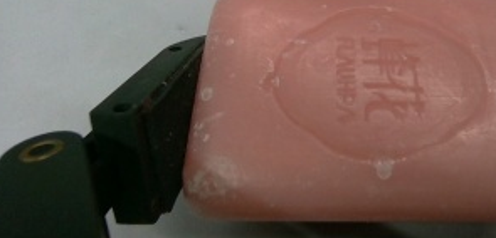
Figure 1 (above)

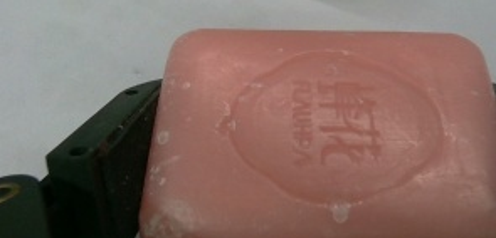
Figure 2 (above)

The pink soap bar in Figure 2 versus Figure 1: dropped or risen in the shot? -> Dropped
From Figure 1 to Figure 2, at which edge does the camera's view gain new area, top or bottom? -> Top
